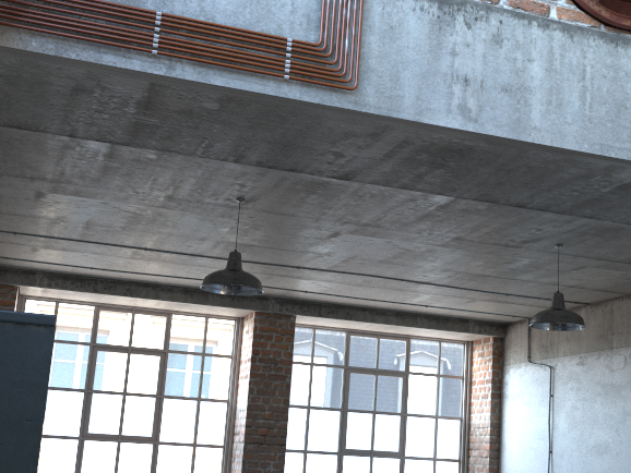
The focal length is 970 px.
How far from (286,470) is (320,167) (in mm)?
8652

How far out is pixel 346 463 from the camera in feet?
44.0

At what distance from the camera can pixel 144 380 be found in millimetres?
12873

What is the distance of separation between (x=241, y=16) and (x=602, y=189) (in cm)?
226

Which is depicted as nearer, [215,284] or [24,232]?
[215,284]

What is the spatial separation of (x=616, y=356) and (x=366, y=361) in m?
4.03

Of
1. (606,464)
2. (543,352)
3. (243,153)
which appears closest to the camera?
(243,153)

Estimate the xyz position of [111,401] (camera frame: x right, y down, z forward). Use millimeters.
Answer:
(-2624, 2142, 12704)

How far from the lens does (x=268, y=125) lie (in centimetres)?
469

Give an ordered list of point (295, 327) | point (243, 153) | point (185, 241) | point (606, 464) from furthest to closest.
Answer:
point (295, 327) → point (606, 464) → point (185, 241) → point (243, 153)

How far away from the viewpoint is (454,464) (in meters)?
13.9

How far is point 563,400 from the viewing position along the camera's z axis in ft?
38.7

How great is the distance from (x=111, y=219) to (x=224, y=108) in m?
4.70

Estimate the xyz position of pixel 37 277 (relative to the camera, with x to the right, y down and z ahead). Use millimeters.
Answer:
(-3334, 495, 11907)

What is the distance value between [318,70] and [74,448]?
367 inches

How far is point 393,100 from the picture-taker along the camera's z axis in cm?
445

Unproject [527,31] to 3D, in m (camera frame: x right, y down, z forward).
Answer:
(1.05, -1.02, 4.74)

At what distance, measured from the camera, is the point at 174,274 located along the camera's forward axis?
1148 cm

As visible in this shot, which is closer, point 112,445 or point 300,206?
point 300,206

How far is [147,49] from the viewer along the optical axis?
4.14 meters

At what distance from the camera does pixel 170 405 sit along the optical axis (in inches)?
508

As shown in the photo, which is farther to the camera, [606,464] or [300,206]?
[606,464]

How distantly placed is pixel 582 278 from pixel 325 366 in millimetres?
4620
